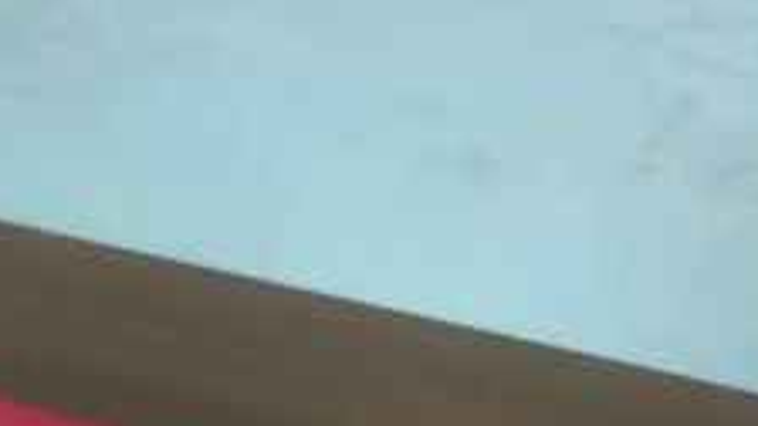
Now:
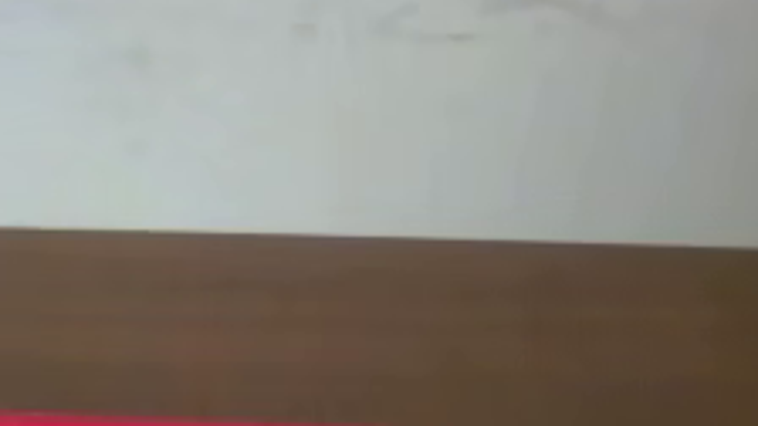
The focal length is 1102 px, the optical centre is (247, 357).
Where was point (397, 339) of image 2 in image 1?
out of view
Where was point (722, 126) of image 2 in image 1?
out of view
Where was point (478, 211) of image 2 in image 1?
out of view
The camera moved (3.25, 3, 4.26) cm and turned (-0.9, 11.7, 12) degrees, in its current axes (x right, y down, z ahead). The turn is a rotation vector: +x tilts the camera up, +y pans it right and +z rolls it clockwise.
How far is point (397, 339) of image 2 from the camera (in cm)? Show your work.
Match in image 1: out of view, so can't triangulate
Depth by eye ≈ 51.6 cm
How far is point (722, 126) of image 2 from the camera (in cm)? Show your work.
Match in image 1: out of view, so can't triangulate
Depth by eye ≈ 58.1 cm
